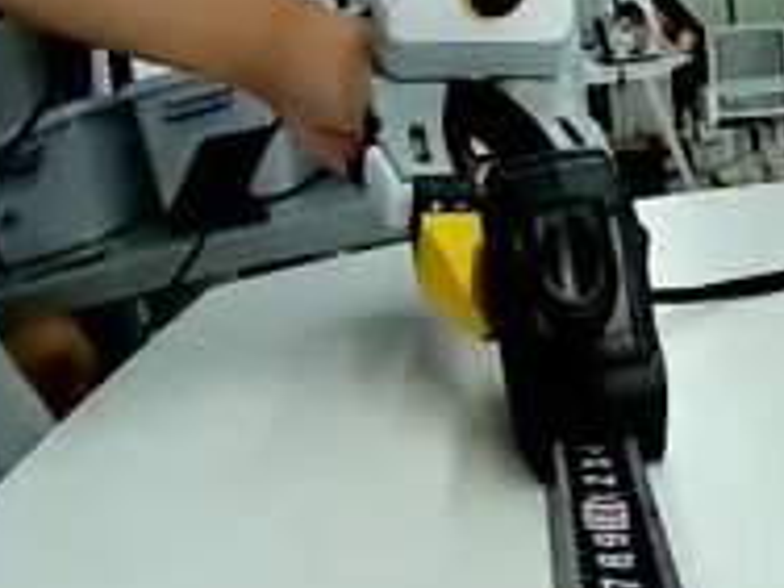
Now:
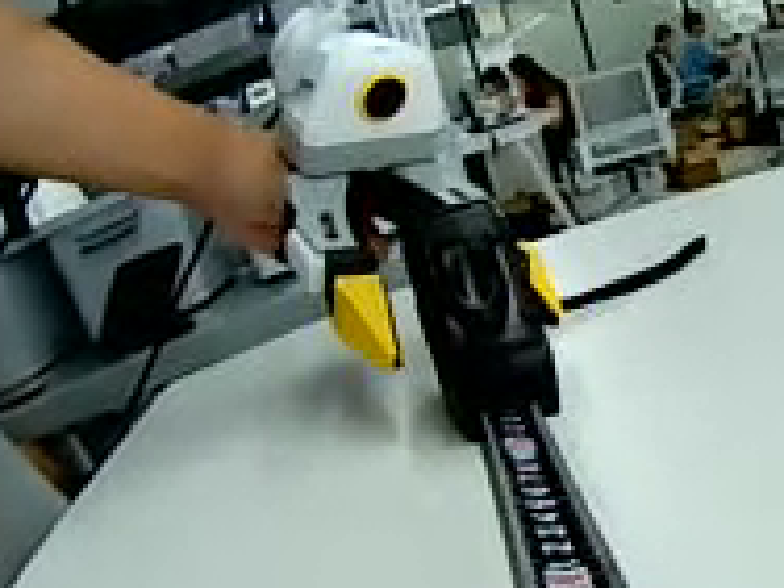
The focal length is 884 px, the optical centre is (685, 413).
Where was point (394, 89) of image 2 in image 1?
out of view
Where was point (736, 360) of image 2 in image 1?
out of view
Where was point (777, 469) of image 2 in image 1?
out of view
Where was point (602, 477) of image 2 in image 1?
out of view
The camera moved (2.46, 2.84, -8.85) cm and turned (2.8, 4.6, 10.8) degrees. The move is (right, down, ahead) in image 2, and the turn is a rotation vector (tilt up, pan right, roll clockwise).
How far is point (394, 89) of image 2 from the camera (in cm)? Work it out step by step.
Match in image 1: out of view, so can't triangulate
Depth: about 39.5 cm
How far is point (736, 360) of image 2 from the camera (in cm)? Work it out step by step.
Match in image 1: out of view, so can't triangulate
Depth: about 34.0 cm
